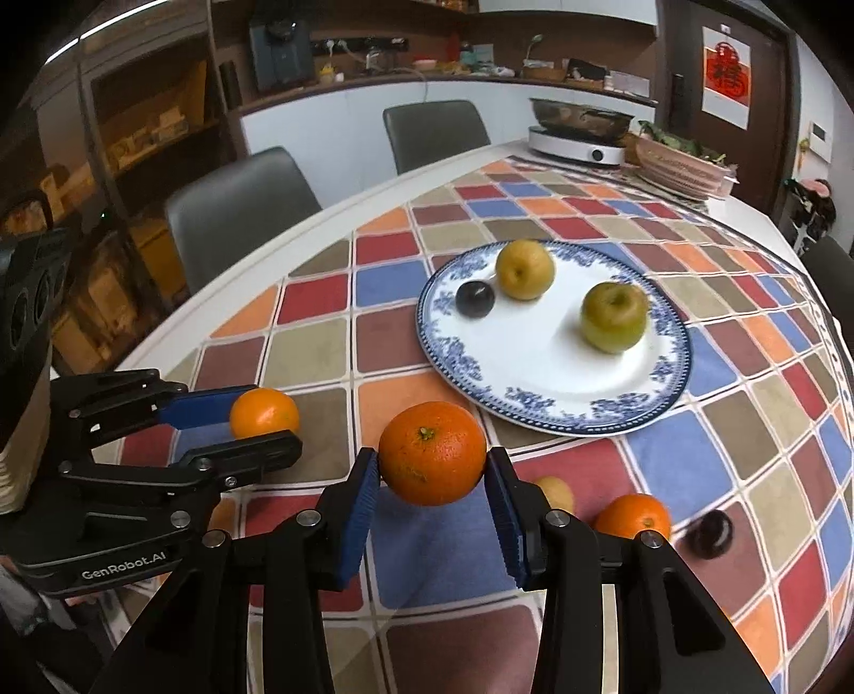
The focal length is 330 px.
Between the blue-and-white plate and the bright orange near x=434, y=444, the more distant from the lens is the blue-and-white plate.
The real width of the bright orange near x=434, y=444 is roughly 1.5 inches.
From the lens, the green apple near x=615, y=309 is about 7.5 inches away.
